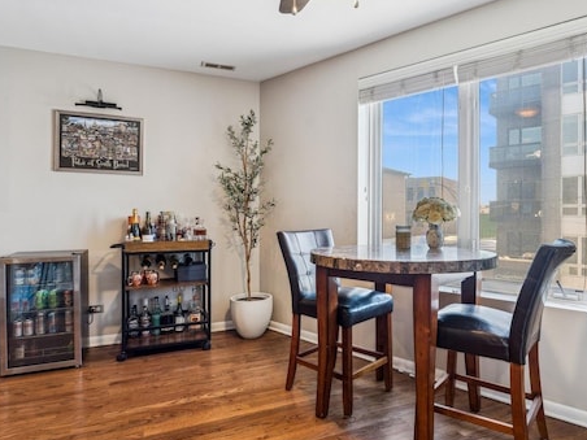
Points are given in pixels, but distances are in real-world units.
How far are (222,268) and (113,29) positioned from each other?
2242 mm

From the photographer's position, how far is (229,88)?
4.60 meters

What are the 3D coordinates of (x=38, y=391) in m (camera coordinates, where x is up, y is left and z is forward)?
(-1.07, 1.58, 3.04)

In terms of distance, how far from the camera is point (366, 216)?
3616 millimetres

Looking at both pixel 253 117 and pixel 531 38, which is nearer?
pixel 531 38

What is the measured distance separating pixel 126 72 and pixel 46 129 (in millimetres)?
818

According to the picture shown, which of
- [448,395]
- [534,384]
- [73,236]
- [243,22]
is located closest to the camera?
[534,384]

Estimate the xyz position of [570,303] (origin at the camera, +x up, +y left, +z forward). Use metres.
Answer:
(-0.45, -1.50, 2.37)

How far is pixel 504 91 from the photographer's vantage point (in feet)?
8.92

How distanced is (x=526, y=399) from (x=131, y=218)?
3.20m

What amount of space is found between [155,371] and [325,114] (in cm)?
240

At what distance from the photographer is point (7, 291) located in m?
3.39

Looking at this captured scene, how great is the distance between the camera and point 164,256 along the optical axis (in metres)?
4.20

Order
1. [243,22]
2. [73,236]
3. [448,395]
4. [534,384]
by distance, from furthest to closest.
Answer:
[73,236] → [243,22] → [448,395] → [534,384]

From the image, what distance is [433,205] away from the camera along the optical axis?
249 centimetres

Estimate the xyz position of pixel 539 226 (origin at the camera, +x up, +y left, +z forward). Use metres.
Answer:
(-0.04, -1.41, 2.54)

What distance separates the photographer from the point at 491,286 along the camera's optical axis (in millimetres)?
2790

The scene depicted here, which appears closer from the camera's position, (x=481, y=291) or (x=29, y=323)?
(x=481, y=291)

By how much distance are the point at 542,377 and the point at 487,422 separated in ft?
2.62

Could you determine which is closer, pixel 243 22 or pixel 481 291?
pixel 481 291

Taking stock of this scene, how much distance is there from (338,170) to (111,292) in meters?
2.23

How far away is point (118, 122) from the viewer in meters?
4.16

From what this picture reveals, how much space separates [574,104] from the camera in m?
2.38
